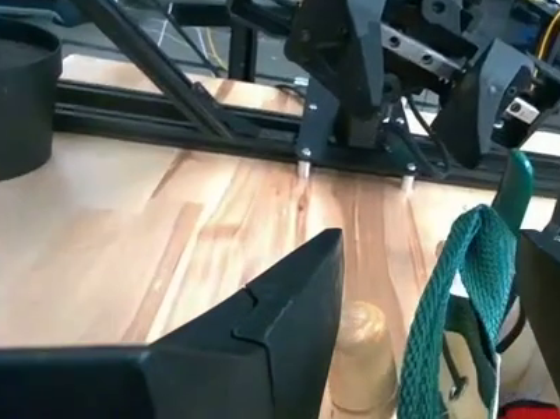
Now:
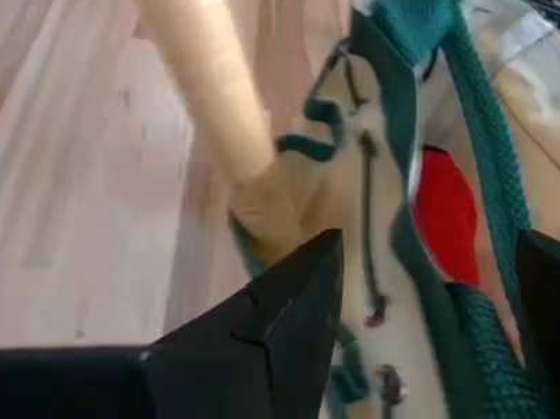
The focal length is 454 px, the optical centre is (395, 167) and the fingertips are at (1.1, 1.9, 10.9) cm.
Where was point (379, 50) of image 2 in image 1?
[469, 324]
